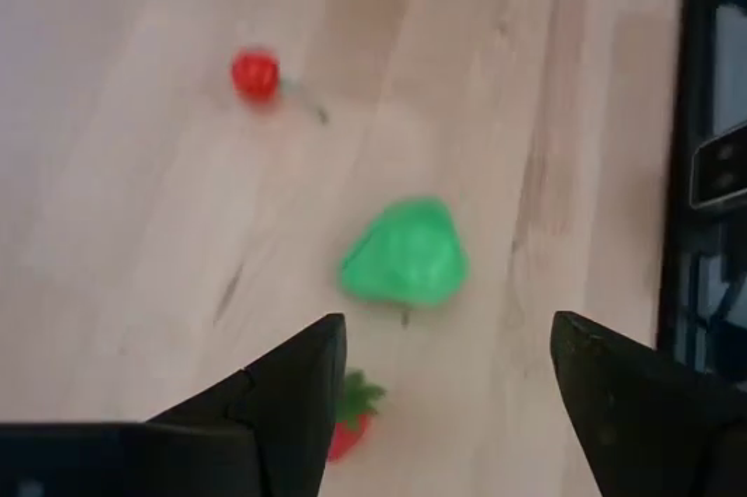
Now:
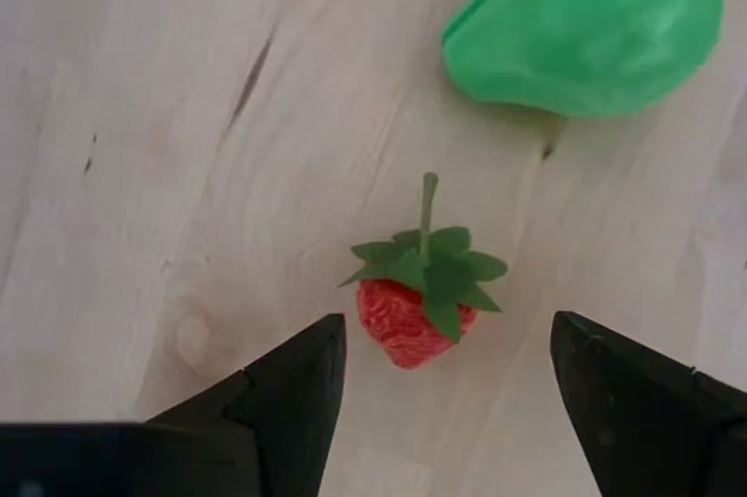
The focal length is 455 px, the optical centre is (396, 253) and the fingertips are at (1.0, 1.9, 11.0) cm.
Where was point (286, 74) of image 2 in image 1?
[251, 288]
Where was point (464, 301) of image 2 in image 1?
[361, 413]
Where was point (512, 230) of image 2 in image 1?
[391, 368]
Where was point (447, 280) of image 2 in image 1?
[353, 401]
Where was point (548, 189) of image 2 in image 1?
[408, 344]
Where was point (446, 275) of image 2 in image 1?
[352, 397]
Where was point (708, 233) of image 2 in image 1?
[504, 359]
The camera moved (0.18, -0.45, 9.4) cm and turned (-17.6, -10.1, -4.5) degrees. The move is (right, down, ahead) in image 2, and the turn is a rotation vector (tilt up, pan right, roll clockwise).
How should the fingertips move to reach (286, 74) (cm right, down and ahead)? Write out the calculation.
Match in image 1: (251, 288)
Lens distortion: small
With the camera's turn undone = (251, 288) rotated by (17.6, 10.1, 4.5) degrees = (337, 139)
Shift in y = 139 - 74 = 65 px
Pixels from centre = 139 - 253 = -114 px
Depth = (focal length * move down - pixels from centre * move ahead) / shift = (455 * (-0.45) - (-114) * 9.4) / 65 = (-204.75 - (-1071.6)) / 65 = 866.85 / 65 = 13.3 cm
Right of the camera = (x - centre x) * depth / focal length = (286 - 396) * 13.3 / 455 = -3.2 cm
Down from the camera = (y - centre y) * depth / focal length = (74 - 253) * 13.3 / 455 = -5.2 cm
From the fingertips = (right, down, depth) - fingertips = (-3.2, -5.2, 13.3) - (1.0, 1.9, 11.0) = (-4.2, -7.1, 2.3) cm
Would the fingertips close on that exact spot? no
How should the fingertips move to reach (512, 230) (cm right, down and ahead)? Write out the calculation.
Match in image 1: (391, 368)
Lens distortion: small
With the camera's turn undone = (391, 368) rotated by (17.6, 10.1, 4.5) degrees = (468, 229)
Shift in x = 468 - 512 = -44 px
Pixels from centre = 468 - 396 = 72 px
Depth = (focal length * move right - pixels from centre * move ahead) / shift = (455 * 0.18 - 72 * 9.4) / (-44) = (81.9 - 676.8) / (-44) = -594.9 / (-44) = 13.5 cm
Right of the camera = (x - centre x) * depth / focal length = (512 - 396) * 13.5 / 455 = 3.4 cm
Down from the camera = (y - centre y) * depth / focal length = (230 - 253) * 13.5 / 455 = -0.7 cm
From the fingertips = (right, down, depth) - fingertips = (3.4, -0.7, 13.5) - (1.0, 1.9, 11.0) = (2.4, -2.6, 2.5) cm
Would the fingertips close on that exact spot? no
